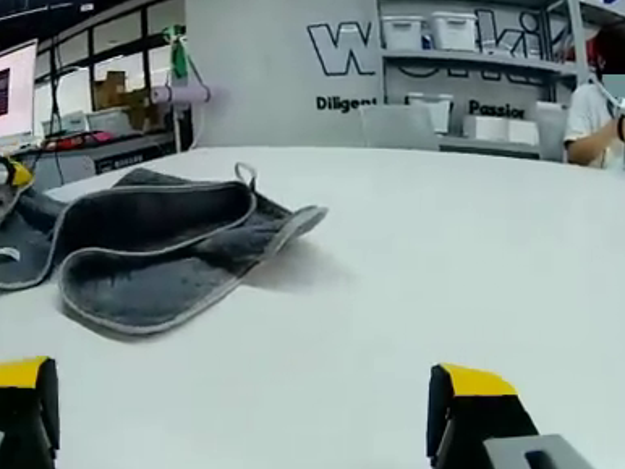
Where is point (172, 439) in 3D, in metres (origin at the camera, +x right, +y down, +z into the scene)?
(-0.062, 0.102, 0.135)

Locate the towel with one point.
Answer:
(138,240)

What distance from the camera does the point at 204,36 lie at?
2.39 m

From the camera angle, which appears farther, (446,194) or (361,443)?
(446,194)

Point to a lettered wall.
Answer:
(373, 54)

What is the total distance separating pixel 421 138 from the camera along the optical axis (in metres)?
1.62

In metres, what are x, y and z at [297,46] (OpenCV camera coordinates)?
(-0.072, -1.510, 2.461)

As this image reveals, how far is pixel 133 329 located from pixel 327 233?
25.1cm

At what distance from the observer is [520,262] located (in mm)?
316

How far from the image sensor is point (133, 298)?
0.779 ft

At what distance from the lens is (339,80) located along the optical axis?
252.5cm

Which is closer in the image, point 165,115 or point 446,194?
point 446,194

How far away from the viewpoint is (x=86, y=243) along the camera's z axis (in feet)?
0.93

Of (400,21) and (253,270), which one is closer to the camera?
(253,270)

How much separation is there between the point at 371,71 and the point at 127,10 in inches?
121.89

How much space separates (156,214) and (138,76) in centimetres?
405.5

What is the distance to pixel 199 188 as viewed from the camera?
1.080 feet

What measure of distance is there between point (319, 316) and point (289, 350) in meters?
0.04

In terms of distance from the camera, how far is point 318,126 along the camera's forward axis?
2708mm
